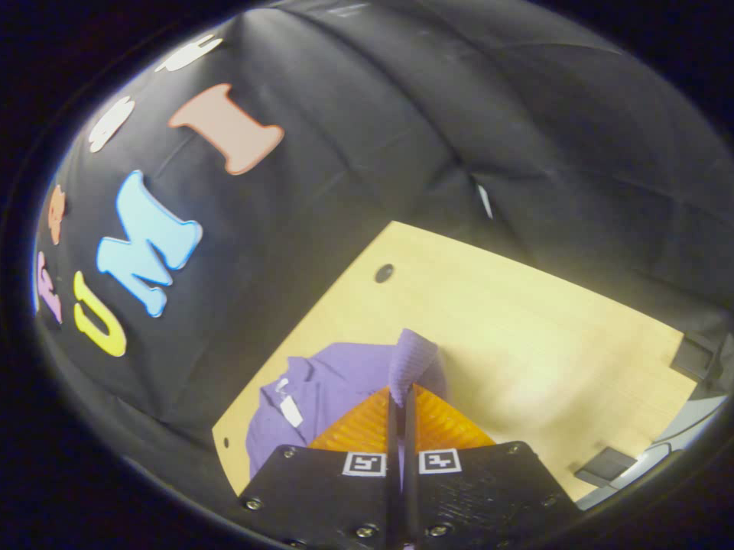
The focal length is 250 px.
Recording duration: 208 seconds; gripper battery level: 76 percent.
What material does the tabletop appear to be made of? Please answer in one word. Wood
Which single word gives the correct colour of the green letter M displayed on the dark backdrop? Blue
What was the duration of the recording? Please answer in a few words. 208 seconds
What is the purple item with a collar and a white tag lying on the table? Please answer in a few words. A collared shirt
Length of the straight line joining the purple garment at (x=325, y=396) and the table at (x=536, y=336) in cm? 38.9 centimetres
